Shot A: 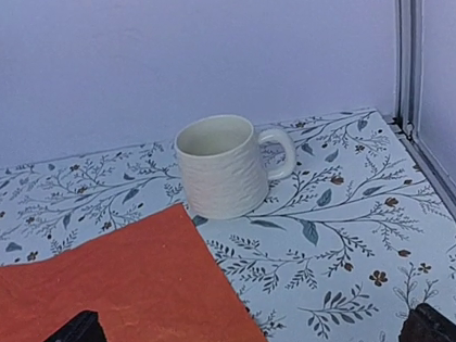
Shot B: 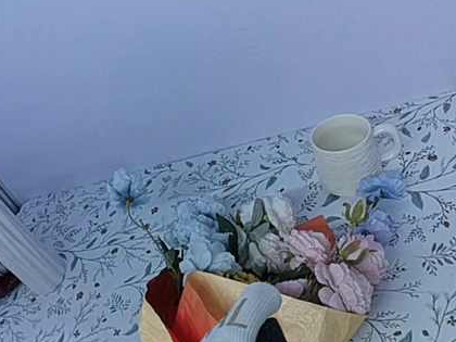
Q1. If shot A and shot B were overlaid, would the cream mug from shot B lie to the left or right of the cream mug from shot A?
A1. right

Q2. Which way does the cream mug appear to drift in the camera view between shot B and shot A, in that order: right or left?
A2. left

